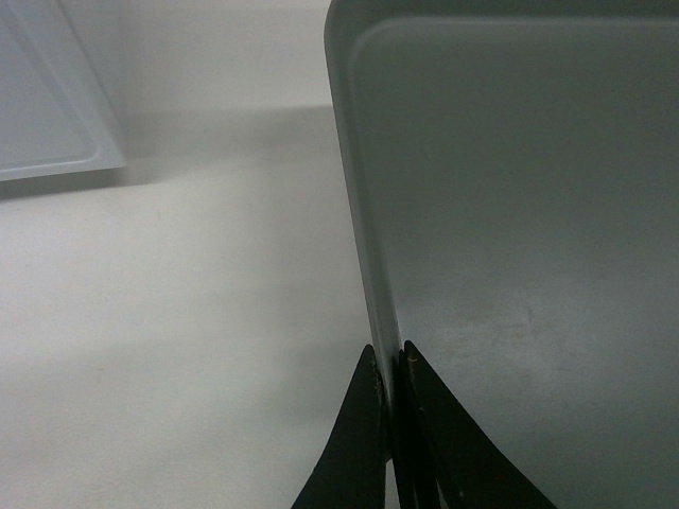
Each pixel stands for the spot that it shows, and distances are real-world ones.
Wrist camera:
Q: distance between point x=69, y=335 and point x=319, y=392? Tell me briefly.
Somewhere around 3.6 inches.
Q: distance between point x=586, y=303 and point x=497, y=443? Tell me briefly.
Somewhere around 1.8 inches.
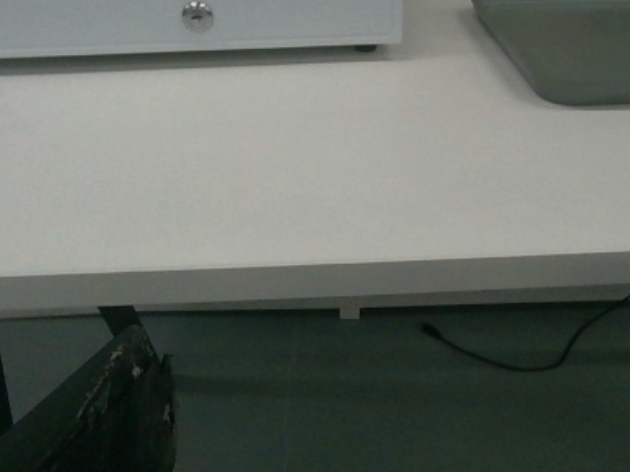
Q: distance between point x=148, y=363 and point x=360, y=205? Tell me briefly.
Somewhere around 9.6 inches.
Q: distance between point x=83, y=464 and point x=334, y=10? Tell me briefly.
Somewhere around 17.5 inches.
